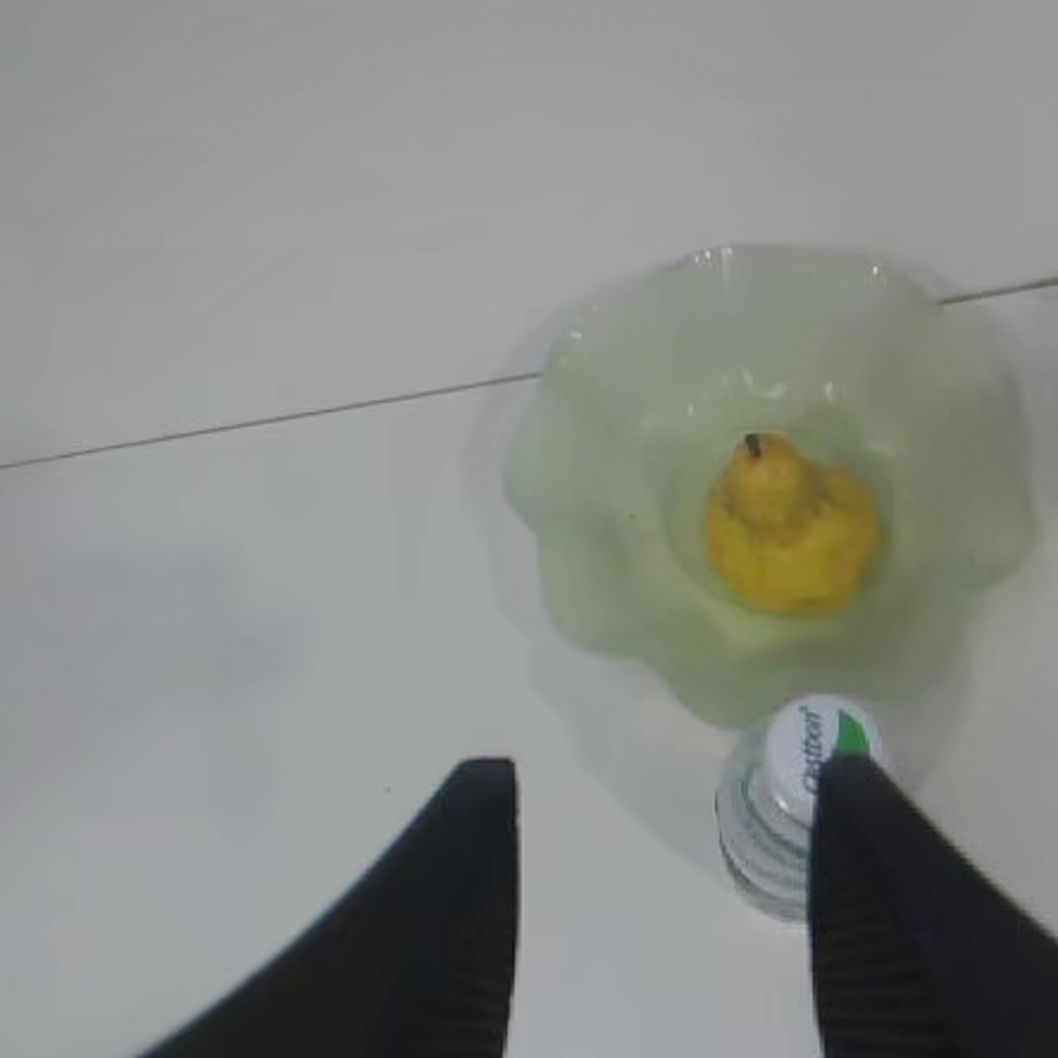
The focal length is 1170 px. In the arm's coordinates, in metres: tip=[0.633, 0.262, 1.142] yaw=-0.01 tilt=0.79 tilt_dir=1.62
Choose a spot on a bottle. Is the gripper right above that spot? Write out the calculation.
Bottle: pixel (768, 785)
Going straight down, the gripper lands at: (706, 1001)
Gap right in the picture: about 0.021 m
Gap up in the picture: about 0.048 m
Picture right, in the arm's axes = (cos(yaw), sin(yaw)) = (cos(-0.01), sin(-0.01)) = (1.000, -0.010)
Picture up, in the arm's axes = (-sin(yaw), cos(yaw)) = (0.010, 1.000)
Move = gap right * picture right + gap up * picture up = 0.021 * (1.000, -0.010) + 0.048 * (0.010, 1.000) = (0.021, 0.048) m
New position = tip + move = (0.633, 0.262) + (0.021, 0.048) = (0.654, 0.310) m
Length of the move = sqrt(0.021^2 + 0.048^2) = 0.052 m
Lined up (within 0.02 m)? 0.052 >= 0.02, so no
